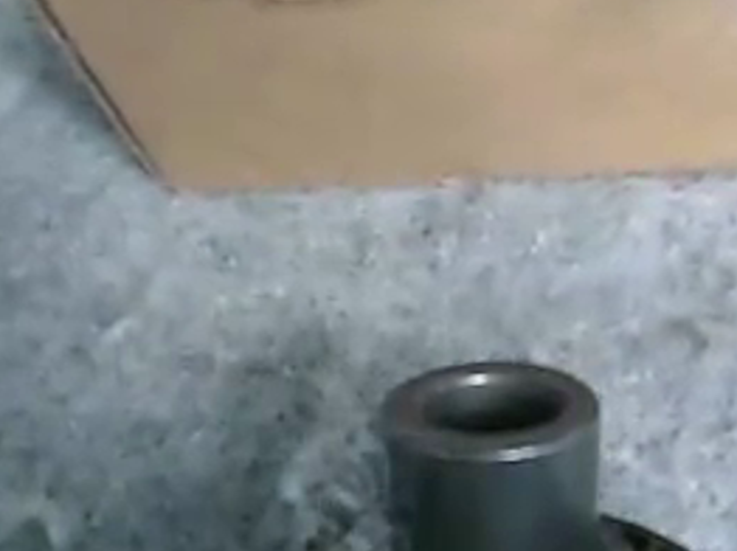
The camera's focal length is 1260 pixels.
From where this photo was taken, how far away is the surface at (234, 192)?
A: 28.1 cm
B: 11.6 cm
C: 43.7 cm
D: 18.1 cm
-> D
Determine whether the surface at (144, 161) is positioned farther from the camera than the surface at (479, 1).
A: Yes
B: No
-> A
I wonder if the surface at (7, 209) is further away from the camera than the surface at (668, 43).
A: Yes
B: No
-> A
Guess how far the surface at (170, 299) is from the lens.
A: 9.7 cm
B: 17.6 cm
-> B
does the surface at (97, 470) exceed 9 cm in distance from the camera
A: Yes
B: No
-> A
